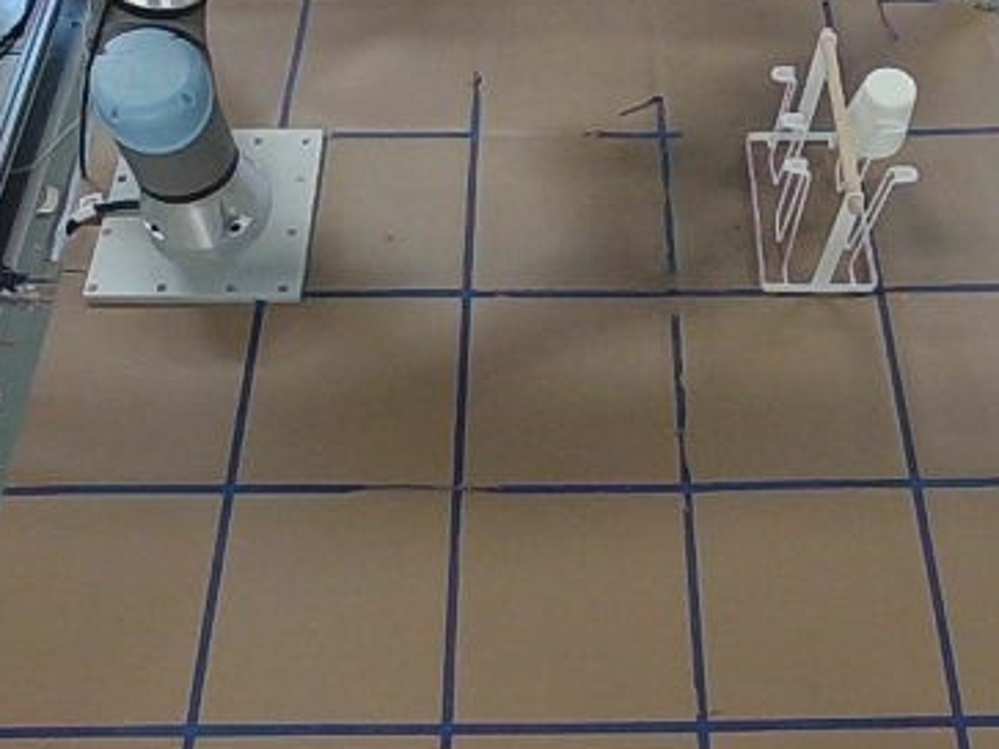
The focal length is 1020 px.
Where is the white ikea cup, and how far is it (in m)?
(882, 111), 1.120 m
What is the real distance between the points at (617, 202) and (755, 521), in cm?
42.9
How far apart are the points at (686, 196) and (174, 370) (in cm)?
63.4
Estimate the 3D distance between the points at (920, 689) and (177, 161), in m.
0.912
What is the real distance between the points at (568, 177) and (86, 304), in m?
0.588
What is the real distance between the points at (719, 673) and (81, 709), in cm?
60.3
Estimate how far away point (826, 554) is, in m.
1.024
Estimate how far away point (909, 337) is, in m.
1.148
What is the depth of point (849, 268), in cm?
118.7
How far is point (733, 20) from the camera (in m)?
1.394
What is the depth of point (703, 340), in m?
1.149
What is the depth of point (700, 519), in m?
1.045
